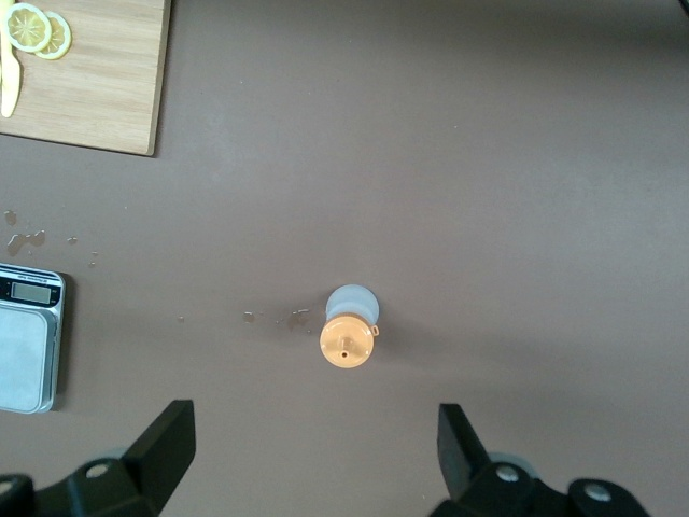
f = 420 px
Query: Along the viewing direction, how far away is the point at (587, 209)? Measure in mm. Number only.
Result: 538
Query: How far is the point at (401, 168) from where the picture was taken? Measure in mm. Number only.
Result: 546
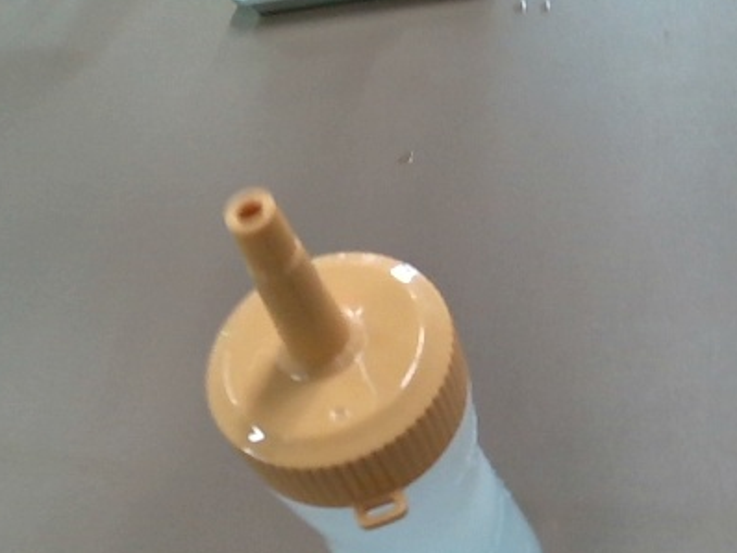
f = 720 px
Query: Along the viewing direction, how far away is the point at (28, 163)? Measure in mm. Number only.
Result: 524
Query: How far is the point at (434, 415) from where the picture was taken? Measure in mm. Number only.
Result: 135
